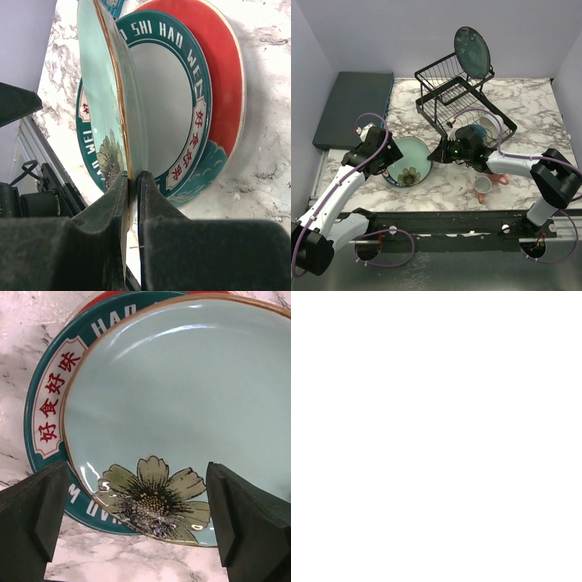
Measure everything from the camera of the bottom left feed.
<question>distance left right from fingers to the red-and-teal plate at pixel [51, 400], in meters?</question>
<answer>0.059 m left</answer>
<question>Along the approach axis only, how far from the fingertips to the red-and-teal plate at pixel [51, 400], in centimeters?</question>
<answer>6.0 cm</answer>
